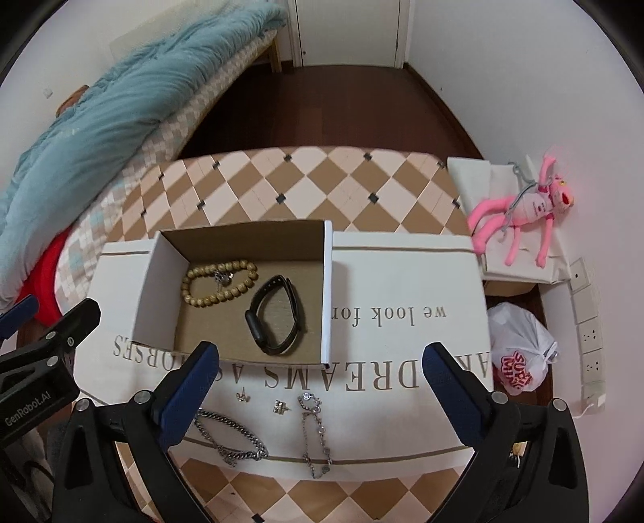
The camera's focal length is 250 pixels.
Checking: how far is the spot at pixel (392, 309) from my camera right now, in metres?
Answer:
0.247 metres
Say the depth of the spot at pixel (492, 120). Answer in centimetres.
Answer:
71.6 centimetres
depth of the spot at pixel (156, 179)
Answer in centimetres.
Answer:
36.3 centimetres
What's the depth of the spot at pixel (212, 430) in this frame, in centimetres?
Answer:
20.1 centimetres
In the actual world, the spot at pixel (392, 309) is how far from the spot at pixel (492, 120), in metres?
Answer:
1.069 metres
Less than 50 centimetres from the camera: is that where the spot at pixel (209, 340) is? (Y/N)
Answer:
Y
